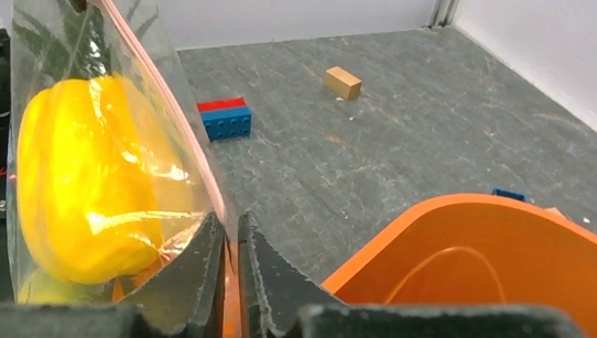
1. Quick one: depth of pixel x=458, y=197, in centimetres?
Its depth is about 30.3 cm.
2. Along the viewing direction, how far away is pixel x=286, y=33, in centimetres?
The camera is 89.2 cm from pixel x=286, y=33.
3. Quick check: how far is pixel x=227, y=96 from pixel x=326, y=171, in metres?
The distance is about 0.190 m.
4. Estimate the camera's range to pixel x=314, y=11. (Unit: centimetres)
Its depth is about 88.4 cm.
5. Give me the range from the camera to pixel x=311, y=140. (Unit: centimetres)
It's 60.6 cm away.
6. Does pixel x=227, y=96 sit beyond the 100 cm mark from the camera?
No.
